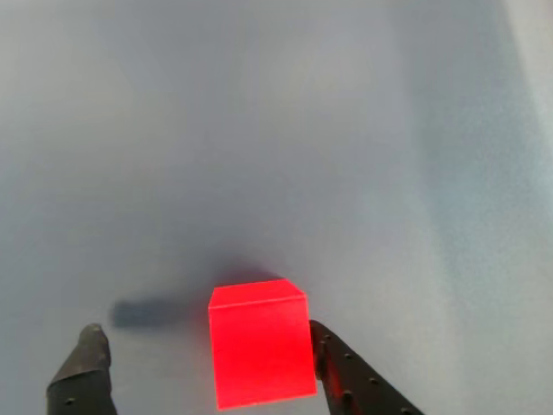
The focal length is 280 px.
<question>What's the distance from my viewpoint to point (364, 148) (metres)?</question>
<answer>0.146 metres</answer>
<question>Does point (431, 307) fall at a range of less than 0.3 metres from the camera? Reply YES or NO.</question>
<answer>YES</answer>
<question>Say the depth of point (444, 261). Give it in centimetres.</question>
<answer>15.0 centimetres</answer>
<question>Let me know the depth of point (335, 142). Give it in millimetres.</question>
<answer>144 millimetres</answer>
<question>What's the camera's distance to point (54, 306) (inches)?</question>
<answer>4.9 inches</answer>
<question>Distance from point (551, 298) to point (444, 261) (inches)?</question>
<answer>2.5 inches</answer>
